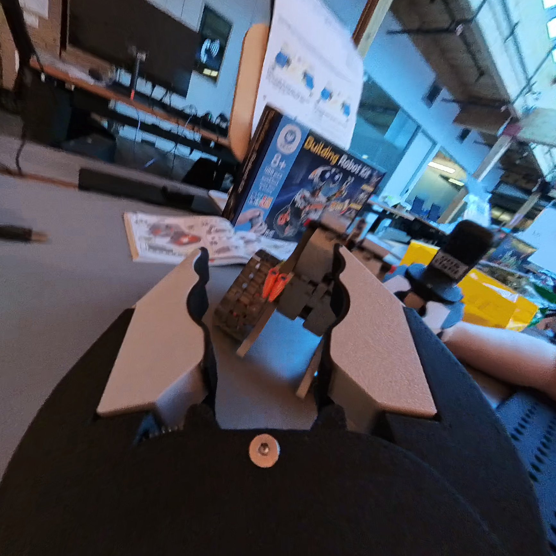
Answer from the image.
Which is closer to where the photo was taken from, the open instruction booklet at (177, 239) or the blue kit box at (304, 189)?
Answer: It's the open instruction booklet.
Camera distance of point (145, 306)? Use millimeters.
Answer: Roughly 91 mm.
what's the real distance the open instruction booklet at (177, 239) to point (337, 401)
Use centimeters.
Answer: Approximately 36.6 cm.
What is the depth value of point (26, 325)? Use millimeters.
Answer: The camera is 190 mm from point (26, 325).
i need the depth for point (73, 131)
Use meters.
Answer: 1.415 m.
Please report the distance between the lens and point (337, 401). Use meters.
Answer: Depth: 0.074 m.
